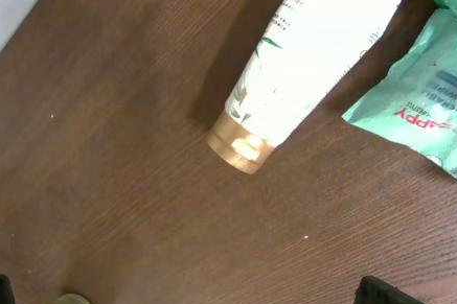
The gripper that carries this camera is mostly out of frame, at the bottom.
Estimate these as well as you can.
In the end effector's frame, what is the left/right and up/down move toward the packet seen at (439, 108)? Right by 14.9 centimetres / up by 2.3 centimetres.
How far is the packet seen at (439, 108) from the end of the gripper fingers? ~19.2 centimetres.
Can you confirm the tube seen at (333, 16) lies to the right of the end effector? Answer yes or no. Yes.
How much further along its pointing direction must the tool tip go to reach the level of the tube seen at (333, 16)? ~15.7 centimetres.
